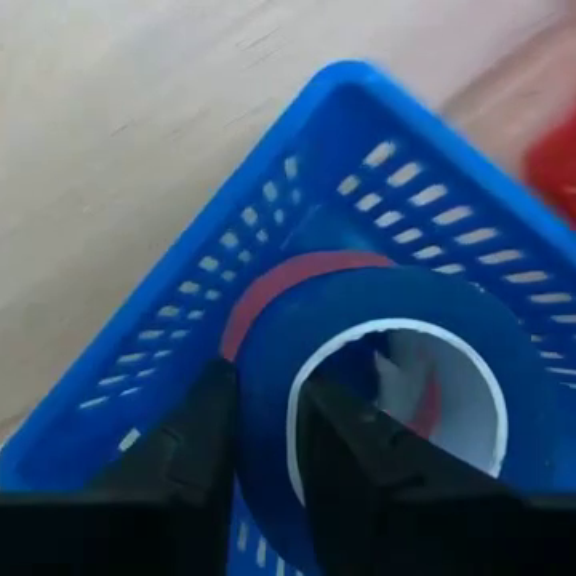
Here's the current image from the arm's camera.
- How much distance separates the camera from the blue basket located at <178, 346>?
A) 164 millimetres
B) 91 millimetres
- A
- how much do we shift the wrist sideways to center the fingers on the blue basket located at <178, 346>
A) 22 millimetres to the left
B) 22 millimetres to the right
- A
